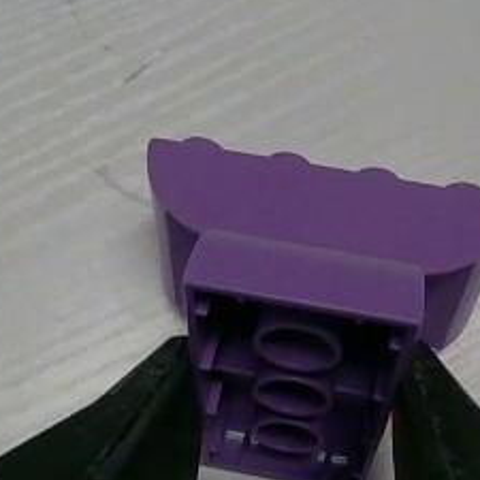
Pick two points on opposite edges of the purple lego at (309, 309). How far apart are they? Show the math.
Real span ≈ 5.7 cm
Opposite edges: (281, 476), (333, 169)
Span in the image = √((333 − 281)² + (476 − 169)²) = 311 px
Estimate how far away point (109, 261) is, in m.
0.169
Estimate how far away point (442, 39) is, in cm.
19.3
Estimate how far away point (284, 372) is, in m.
0.132
